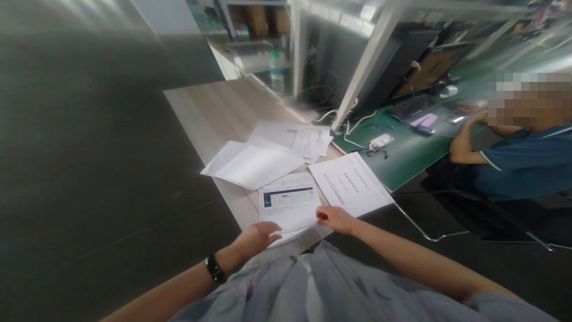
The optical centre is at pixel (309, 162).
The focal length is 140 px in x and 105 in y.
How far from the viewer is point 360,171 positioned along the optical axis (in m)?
0.591

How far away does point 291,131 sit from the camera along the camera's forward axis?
26.54 inches

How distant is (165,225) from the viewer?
3.630 feet

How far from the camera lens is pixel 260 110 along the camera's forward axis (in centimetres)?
73.8

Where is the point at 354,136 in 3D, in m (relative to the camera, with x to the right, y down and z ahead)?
(0.214, -0.164, 0.677)

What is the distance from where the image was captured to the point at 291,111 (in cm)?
72.6

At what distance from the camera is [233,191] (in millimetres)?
504

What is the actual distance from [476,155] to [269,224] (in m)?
0.913

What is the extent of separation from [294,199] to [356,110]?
55.9cm

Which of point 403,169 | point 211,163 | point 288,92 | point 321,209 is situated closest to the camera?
point 321,209

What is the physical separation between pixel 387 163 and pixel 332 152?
0.803ft

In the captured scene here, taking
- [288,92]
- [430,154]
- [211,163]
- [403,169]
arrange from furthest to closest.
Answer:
[288,92] → [430,154] → [403,169] → [211,163]

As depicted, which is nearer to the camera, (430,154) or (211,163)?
(211,163)

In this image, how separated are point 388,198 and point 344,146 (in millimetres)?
330

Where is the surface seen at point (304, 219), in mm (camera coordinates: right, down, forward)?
(-18, 253, 473)

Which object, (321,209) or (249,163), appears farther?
(249,163)

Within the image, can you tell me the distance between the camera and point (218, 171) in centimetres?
53.9

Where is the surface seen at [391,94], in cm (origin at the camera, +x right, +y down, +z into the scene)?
(40.7, -44.8, 70.5)

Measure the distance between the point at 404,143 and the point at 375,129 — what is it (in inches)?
6.62

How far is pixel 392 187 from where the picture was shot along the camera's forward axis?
0.568 m

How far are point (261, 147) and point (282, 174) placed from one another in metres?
0.189

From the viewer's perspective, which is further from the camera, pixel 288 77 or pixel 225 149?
pixel 288 77

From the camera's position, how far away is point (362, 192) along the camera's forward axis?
0.551 metres
